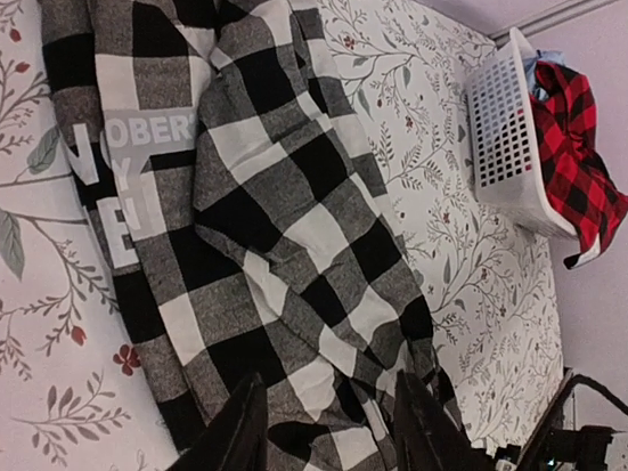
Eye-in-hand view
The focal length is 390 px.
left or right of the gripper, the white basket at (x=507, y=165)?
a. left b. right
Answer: b
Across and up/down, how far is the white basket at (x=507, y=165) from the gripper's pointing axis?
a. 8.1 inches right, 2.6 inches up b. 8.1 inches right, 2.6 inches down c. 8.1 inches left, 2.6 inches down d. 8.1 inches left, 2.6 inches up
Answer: b
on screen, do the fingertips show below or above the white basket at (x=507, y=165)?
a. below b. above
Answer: a
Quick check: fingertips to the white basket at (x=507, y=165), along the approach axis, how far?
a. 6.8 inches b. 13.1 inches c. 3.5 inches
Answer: b
